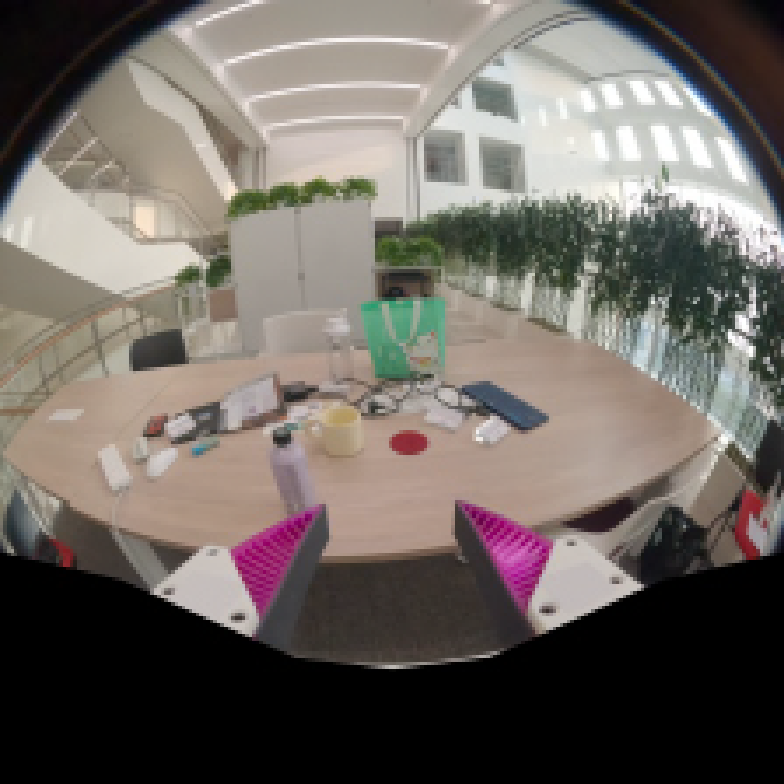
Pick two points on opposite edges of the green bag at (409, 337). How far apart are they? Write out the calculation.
Real size ≈ 24.6 cm
Edges: (369, 337), (442, 337)
Size in the image = 442 - 369 = 73 px
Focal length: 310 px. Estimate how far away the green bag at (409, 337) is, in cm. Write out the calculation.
Distance from the camera = focal length * real size / size in the image = 310 * 24.6 / 73 = 104.5 cm
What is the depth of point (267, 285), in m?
2.998
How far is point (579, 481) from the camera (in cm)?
56.0
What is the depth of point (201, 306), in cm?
316.4
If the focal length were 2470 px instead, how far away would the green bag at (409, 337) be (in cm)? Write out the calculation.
Distance from the camera = focal length * real size / size in the image = 2470 * 24.6 / 73 = 832.4 cm
